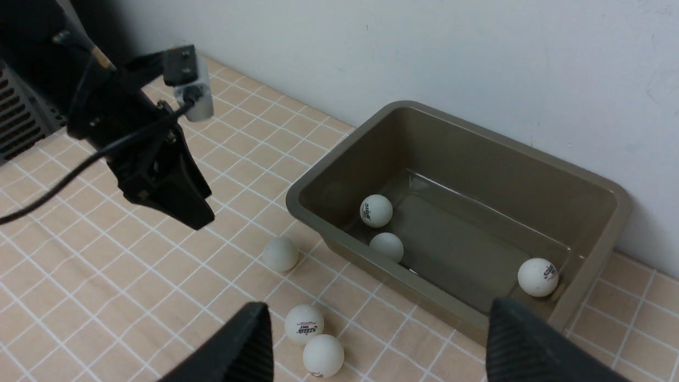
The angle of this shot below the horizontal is 46 deg.
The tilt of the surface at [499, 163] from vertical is 9 deg.
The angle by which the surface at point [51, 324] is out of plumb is 90 deg.
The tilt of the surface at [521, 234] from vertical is 89 deg.
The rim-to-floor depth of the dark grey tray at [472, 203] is 8.9 centimetres.
